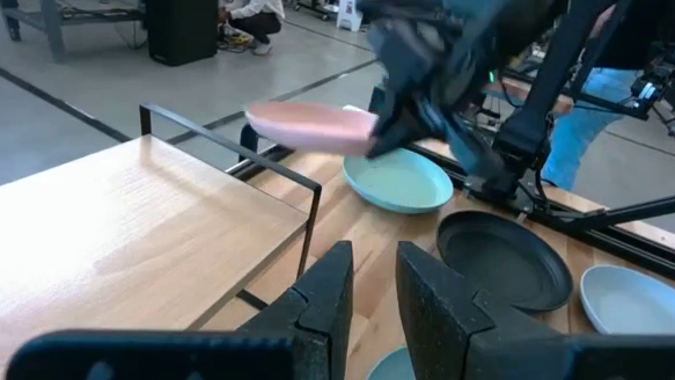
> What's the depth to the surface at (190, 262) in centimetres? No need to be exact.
about 26 centimetres
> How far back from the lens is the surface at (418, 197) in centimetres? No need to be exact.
about 65 centimetres
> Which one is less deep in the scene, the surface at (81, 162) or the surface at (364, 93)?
the surface at (81, 162)
